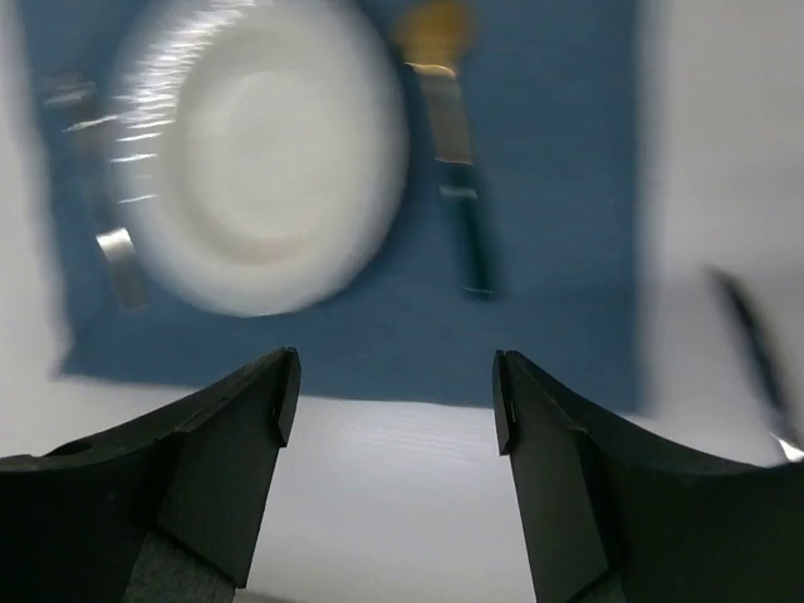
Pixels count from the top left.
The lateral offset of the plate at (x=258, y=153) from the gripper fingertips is 0.10 m left.
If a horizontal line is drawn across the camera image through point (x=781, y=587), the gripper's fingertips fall above it.
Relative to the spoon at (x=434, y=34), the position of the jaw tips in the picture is lower.
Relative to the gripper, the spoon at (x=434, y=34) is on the right.
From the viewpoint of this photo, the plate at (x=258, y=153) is 0.34 m away.
